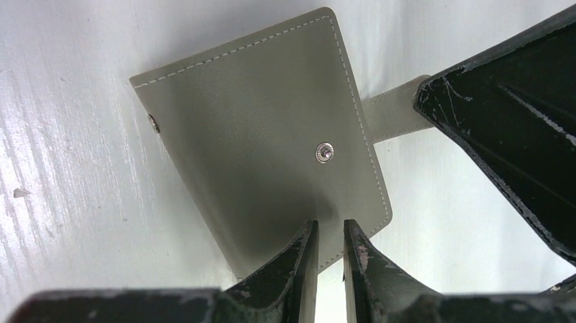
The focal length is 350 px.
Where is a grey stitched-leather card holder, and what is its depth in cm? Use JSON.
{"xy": [252, 101], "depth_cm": 12.5}
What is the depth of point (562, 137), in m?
0.088
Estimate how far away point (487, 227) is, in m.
0.239
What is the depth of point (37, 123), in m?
0.109
